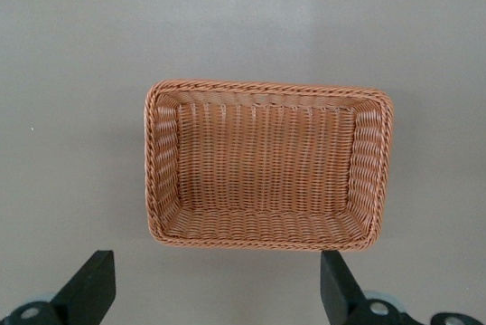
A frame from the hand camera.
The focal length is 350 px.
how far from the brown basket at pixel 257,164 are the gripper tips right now About 38.2 cm.
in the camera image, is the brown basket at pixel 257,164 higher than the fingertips Yes.
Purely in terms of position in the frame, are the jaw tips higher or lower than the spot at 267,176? Lower.
